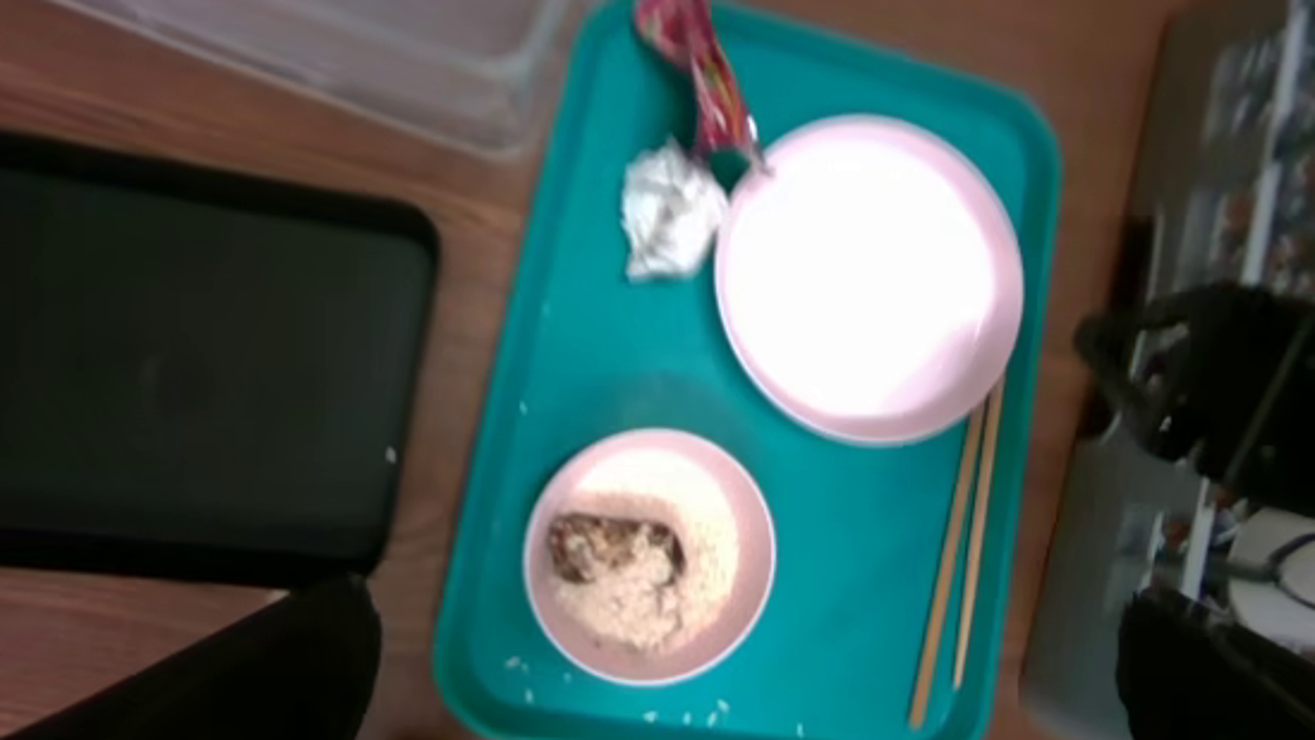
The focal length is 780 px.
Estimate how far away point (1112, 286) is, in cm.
50.5
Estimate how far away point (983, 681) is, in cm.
44.5
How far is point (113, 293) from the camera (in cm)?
37.4
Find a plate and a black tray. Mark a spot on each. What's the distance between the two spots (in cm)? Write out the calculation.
Plate: pixel (870, 255), depth ≈ 46.2 cm
Black tray: pixel (209, 295), depth ≈ 38.4 cm
Difference across the image ≈ 34.1 cm
Depth difference = 46.2 − 38.4 = 7.8 cm
Distance = √(difference across the image² + depth difference²) = √(34.1² + 7.8²) = 35.0 cm
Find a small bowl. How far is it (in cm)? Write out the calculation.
Pixel: (645, 671)
Opposite edges: (650, 429), (650, 686)
Span in the image = 686 − 429 = 257 px
Actual span ≈ 12.4 cm
Depth = focal length × actual span / span in the image = 780 × 12.4 / 257 = 37.6 cm
